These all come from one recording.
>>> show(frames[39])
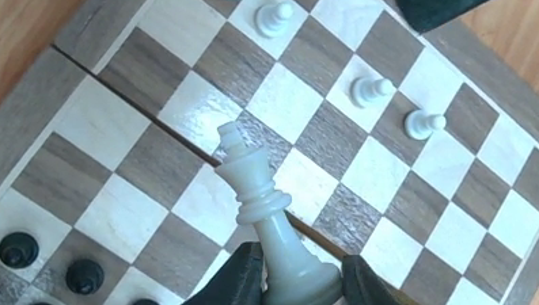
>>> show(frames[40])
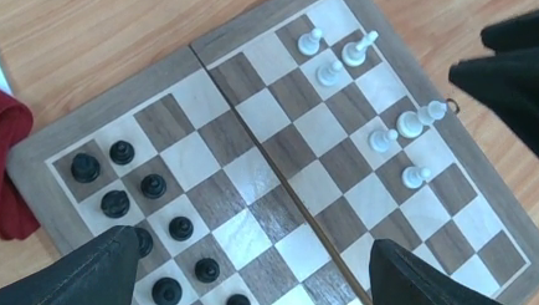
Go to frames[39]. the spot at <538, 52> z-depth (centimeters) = 36.9
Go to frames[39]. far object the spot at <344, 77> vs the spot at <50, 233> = spot at <344, 77>
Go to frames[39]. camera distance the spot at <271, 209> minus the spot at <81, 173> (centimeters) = -13.4
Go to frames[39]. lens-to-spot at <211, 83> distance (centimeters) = 28.1
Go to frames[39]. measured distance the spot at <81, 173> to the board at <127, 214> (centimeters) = 2.7
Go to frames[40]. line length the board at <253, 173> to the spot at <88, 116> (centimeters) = 11.3
